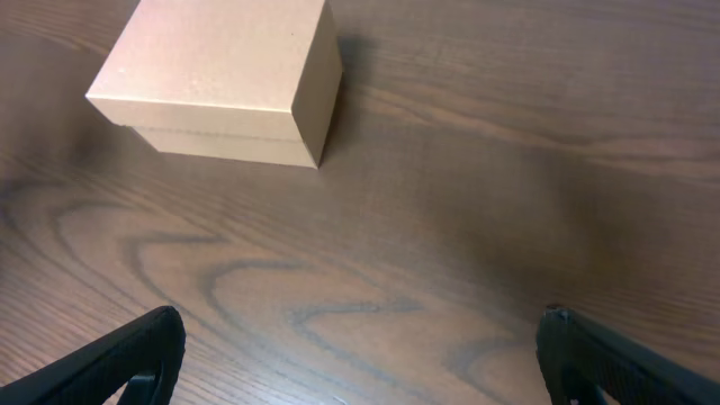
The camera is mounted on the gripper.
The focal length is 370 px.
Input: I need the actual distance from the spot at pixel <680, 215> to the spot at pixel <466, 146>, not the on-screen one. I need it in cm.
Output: about 19.0 centimetres
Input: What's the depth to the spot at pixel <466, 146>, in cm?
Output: about 36.4 centimetres
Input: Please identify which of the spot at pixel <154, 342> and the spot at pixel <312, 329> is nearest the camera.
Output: the spot at pixel <154, 342>
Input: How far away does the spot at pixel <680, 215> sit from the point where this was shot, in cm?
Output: about 31.2 centimetres
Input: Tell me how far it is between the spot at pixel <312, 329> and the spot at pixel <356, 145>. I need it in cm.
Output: about 18.5 centimetres
